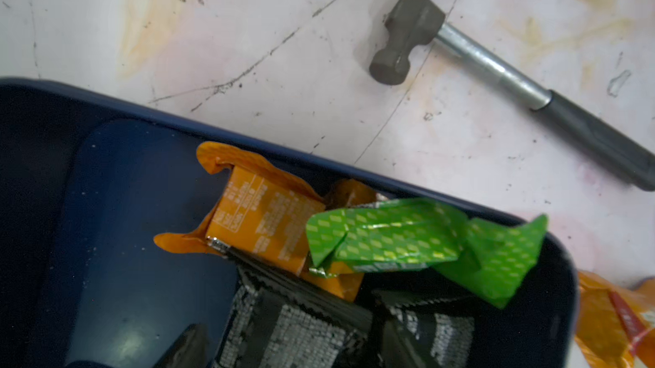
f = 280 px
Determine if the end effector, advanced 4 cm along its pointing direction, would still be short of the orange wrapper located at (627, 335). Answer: no
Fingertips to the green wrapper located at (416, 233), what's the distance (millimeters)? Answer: 53 mm.
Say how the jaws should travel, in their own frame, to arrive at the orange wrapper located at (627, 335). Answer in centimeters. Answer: It's 15.0 cm right, 2.8 cm down and 2.1 cm forward.
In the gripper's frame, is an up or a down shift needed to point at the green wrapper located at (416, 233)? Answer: In gripper coordinates, the vertical direction toward the green wrapper located at (416, 233) is up.
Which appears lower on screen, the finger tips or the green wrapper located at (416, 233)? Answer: In the image, the finger tips appear lower than the green wrapper located at (416, 233).
